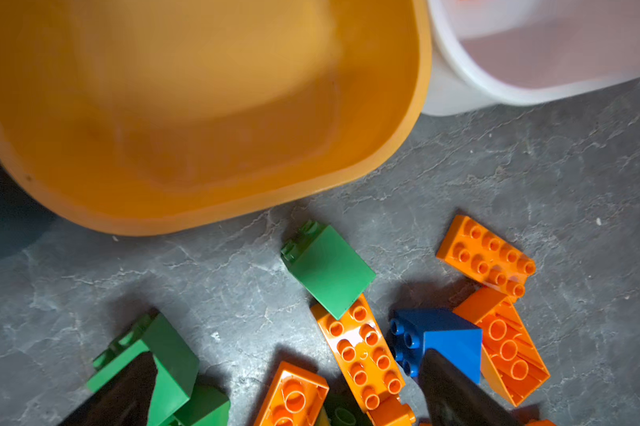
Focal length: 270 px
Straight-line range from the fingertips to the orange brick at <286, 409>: 9.7 cm.
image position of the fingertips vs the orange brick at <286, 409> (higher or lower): Higher.
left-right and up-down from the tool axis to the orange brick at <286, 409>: 0.1 cm to the right, then 9.0 cm down.
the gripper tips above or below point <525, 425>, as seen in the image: Above.
